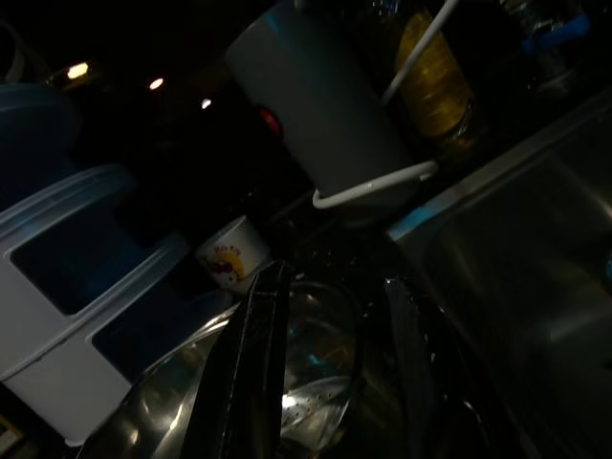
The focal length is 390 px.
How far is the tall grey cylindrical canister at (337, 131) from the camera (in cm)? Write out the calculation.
Actual size ≈ 24.2 cm
Endpoints: (257, 20), (393, 209)
Size in pixels = √((393 - 257)² + (209 - 20)²) = 233 px
Depth = focal length · actual size / size in pixels = 390 · 24.2 / 233 = 40.5 cm
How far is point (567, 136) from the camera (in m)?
0.413
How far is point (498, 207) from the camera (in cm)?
42.0
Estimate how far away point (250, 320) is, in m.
0.078
